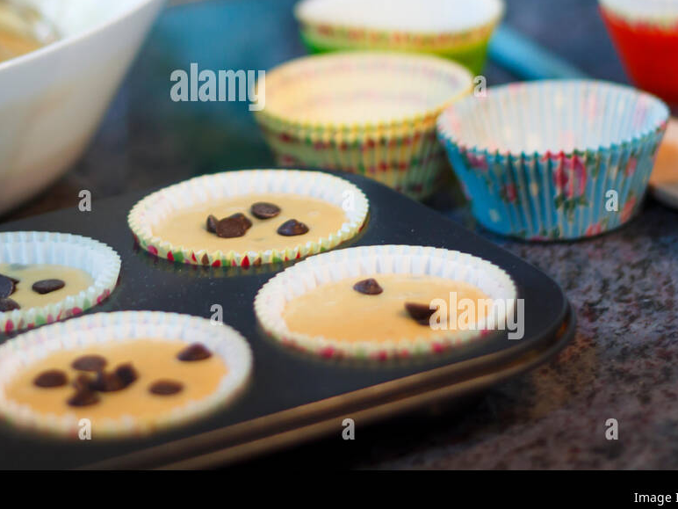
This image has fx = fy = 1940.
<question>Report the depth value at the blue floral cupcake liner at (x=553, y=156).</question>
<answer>572 millimeters</answer>
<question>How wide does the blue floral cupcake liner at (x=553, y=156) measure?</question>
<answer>63 millimeters</answer>
